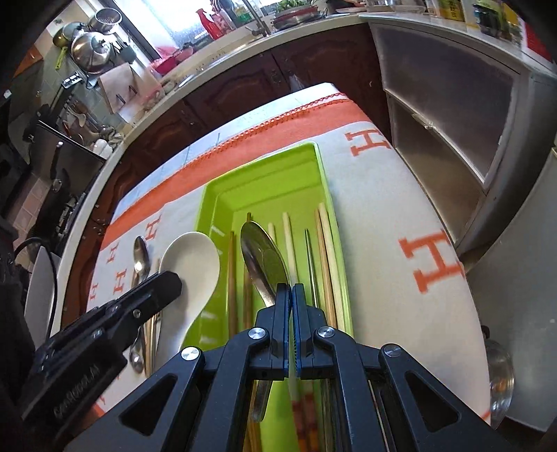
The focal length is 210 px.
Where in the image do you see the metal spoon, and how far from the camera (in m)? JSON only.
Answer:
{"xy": [263, 255], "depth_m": 0.123}

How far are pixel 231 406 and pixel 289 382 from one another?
9.7 cm

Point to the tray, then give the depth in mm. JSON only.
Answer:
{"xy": [265, 173], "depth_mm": 194}

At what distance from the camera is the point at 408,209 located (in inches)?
6.14

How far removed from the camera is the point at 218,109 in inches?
26.70

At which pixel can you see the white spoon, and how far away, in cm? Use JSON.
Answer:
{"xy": [194, 260], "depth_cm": 12.8}

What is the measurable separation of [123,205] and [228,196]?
47.0 centimetres

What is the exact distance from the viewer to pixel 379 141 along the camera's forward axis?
0.666 feet

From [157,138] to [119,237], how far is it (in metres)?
0.574

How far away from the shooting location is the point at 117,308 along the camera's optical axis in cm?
7.1

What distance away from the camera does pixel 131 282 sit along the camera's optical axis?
262 mm

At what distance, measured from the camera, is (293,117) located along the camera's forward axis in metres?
0.292

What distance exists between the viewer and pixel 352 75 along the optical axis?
61.5 centimetres

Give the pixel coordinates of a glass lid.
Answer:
(501, 375)

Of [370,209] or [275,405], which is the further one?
[370,209]

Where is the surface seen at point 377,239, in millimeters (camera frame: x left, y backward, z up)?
(-70, -156, 0)

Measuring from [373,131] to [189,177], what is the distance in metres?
0.291

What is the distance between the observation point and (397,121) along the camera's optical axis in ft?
2.314

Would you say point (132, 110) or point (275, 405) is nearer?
point (275, 405)

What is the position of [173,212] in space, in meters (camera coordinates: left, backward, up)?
(0.177, -0.295, 0.040)

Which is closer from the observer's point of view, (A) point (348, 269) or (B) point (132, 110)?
(A) point (348, 269)
